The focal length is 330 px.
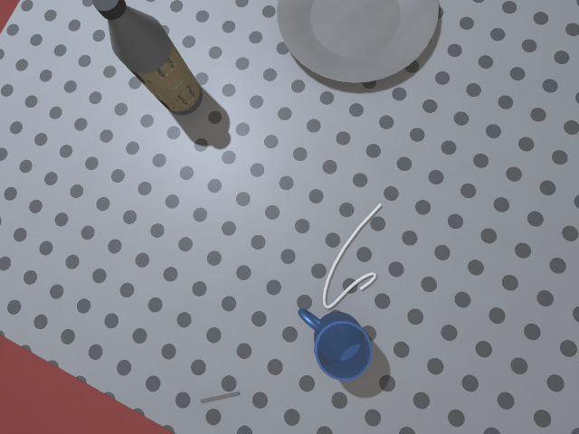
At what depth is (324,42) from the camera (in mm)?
548

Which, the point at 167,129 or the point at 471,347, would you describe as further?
the point at 167,129

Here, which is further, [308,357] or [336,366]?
[308,357]

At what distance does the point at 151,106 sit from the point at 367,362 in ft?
1.714

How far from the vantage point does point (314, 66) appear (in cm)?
52.7

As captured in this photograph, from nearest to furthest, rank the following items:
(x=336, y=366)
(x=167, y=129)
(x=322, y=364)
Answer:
1. (x=322, y=364)
2. (x=336, y=366)
3. (x=167, y=129)

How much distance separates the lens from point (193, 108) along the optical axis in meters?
0.545

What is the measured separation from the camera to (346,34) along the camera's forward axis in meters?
0.547

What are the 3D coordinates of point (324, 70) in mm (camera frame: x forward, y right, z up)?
(525, 56, 235)

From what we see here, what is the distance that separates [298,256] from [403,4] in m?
0.455

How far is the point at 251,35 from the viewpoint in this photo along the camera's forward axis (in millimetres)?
563

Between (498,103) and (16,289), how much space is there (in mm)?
833

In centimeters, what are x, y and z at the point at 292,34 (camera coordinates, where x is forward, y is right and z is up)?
(54.0, 0.5, 30.2)

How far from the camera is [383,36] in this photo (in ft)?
1.779

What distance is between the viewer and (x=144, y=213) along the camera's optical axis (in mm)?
534

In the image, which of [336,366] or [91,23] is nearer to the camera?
[336,366]

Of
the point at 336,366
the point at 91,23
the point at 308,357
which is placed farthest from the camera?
the point at 91,23

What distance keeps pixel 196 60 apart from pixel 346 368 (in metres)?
0.547

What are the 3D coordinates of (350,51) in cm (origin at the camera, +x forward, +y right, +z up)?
(54.3, 10.2, 27.6)

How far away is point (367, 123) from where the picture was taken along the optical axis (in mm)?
529

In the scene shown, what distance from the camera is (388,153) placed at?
20.50 inches

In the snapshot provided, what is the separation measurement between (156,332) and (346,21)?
59.5 centimetres

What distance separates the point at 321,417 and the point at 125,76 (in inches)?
25.19
